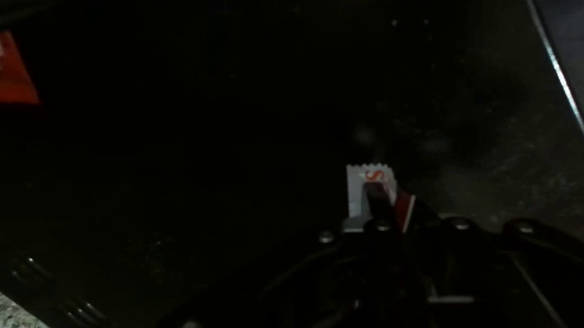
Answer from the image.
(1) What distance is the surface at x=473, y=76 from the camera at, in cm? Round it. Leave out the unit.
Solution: 14
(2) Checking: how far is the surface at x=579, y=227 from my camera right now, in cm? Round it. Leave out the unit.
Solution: 16
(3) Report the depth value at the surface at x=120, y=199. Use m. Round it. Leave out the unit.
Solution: 0.20
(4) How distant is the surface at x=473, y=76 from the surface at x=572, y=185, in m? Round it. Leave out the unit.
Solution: 0.06
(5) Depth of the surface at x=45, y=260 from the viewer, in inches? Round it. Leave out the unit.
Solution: 9
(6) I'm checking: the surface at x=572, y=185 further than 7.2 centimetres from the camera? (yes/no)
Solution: yes
